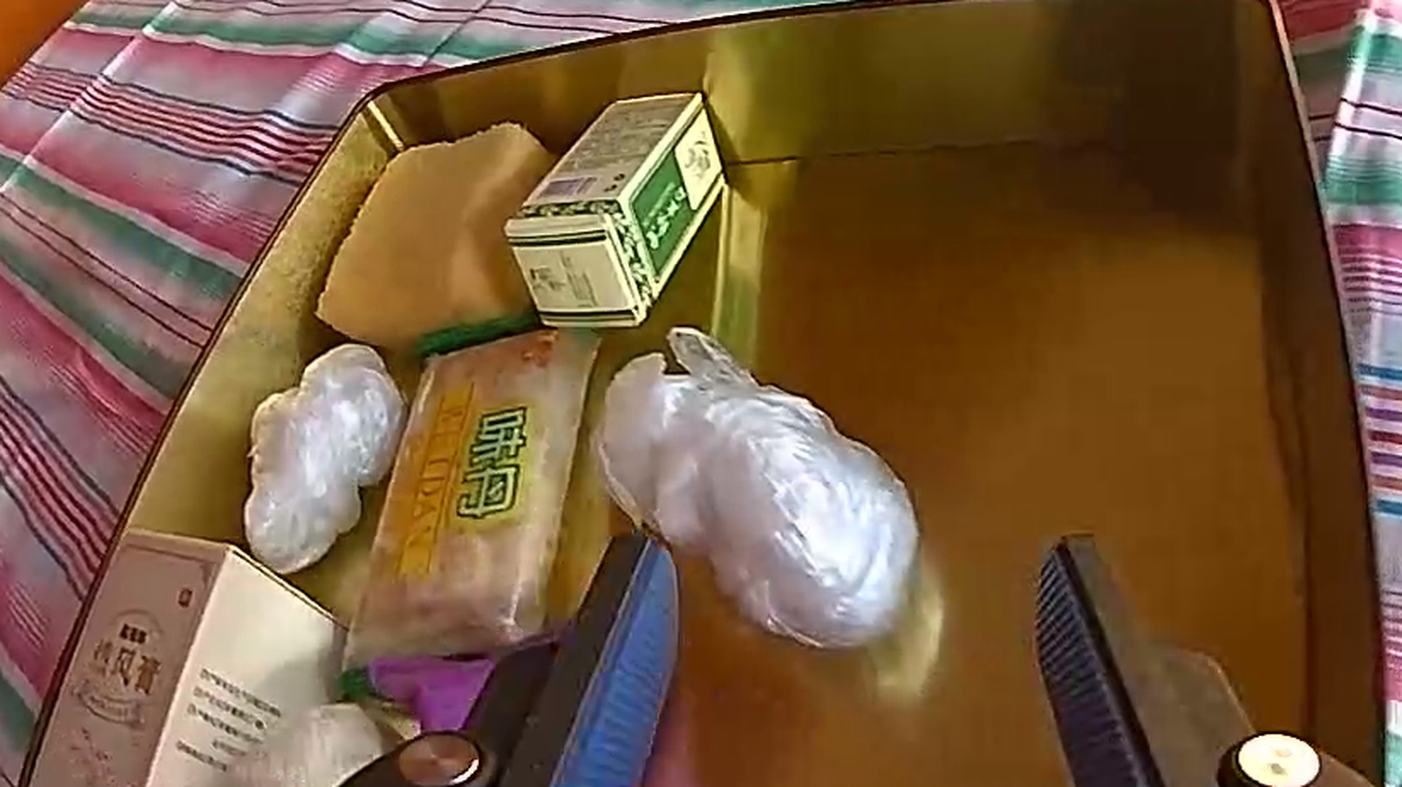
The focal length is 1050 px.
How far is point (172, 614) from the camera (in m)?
0.19
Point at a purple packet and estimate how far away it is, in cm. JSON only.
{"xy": [436, 687], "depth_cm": 17.9}
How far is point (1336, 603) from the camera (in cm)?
16.8
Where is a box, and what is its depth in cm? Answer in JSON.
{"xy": [617, 210], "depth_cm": 24.9}
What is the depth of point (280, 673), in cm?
20.5
